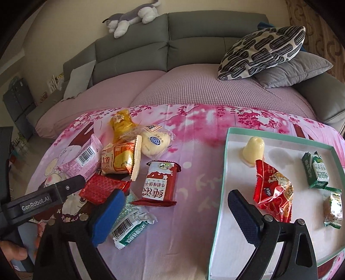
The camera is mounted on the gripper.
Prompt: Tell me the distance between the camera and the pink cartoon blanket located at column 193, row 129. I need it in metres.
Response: 0.270 metres

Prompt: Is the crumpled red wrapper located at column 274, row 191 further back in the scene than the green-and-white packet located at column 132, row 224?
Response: no

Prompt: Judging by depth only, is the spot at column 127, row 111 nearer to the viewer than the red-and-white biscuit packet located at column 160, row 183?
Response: no

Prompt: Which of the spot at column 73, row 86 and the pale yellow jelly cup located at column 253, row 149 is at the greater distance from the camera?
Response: the spot at column 73, row 86

